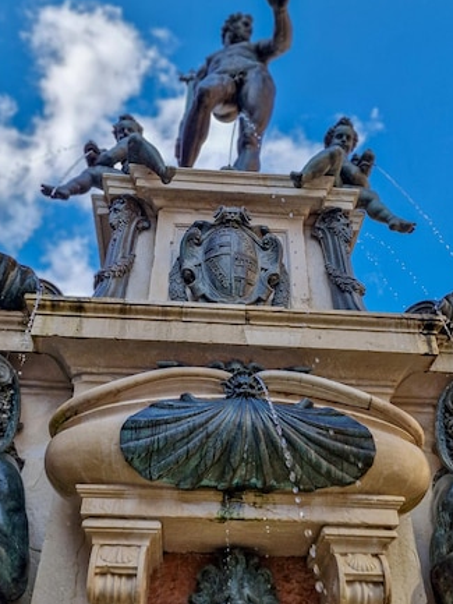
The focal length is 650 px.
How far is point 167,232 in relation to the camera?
210 inches

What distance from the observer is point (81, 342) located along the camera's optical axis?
390cm

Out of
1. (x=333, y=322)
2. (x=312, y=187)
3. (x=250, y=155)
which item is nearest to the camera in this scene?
(x=333, y=322)

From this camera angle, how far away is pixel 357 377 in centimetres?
407

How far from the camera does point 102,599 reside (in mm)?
2982

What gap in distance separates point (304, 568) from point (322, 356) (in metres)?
1.23

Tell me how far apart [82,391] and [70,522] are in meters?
0.78

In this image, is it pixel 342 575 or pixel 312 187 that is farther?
pixel 312 187

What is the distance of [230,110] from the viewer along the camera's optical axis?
7910mm

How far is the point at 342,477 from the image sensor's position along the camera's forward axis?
322 centimetres

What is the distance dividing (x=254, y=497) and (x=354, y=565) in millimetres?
584

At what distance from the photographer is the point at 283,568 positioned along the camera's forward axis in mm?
3545

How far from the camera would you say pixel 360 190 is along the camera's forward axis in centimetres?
596

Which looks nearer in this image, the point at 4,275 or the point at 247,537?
the point at 247,537

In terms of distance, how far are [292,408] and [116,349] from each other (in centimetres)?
118

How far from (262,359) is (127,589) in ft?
5.14

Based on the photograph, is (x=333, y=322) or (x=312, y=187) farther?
(x=312, y=187)

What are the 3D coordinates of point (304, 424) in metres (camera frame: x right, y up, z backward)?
(0.40, -0.62, -3.28)

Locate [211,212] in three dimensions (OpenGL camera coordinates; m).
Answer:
(-0.13, 0.76, -5.51)

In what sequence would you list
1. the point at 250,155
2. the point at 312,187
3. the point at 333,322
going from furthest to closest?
the point at 250,155, the point at 312,187, the point at 333,322

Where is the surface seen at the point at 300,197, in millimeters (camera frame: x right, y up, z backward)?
(637, 902, -5560)

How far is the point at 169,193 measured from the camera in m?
5.51

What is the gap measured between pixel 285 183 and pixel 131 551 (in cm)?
355
